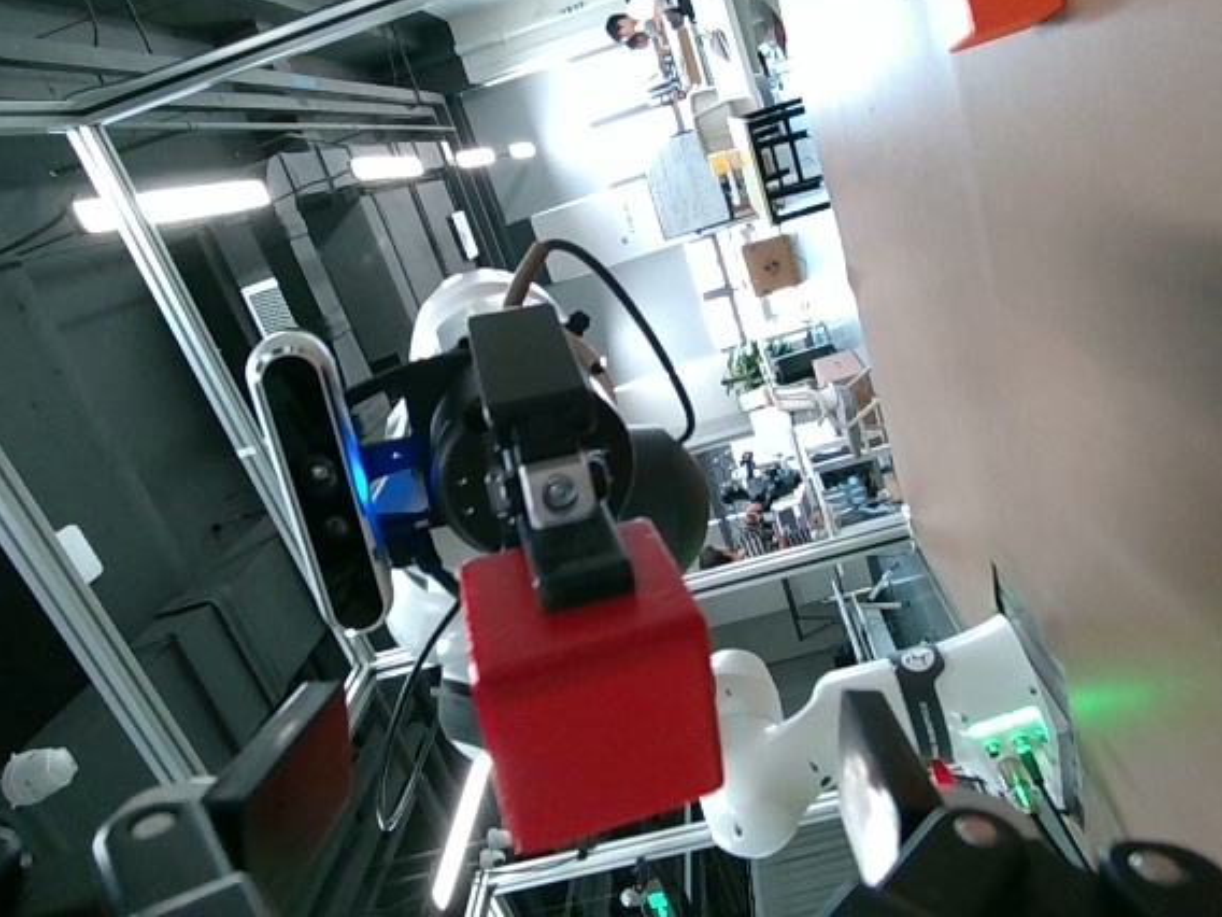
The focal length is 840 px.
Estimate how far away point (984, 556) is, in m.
1.006
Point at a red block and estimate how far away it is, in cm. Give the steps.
Position in the image: (592, 692)
Opposite edges: (479, 712), (709, 654)
Apparent size = √((709 − 479)² + (712 − 654)²) = 237 px
Physical size ≈ 5.6 cm
Distance from the camera = focal length × physical size / apparent size = 840 × 5.6 / 237 = 19.8 cm
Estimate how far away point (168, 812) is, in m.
0.106
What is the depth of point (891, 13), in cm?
74.8
